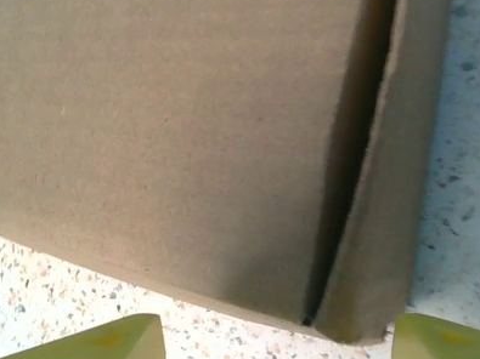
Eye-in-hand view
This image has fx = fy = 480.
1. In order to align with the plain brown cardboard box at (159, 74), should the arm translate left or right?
Left.
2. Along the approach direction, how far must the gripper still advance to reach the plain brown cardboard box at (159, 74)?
52 millimeters in the pointing direction.
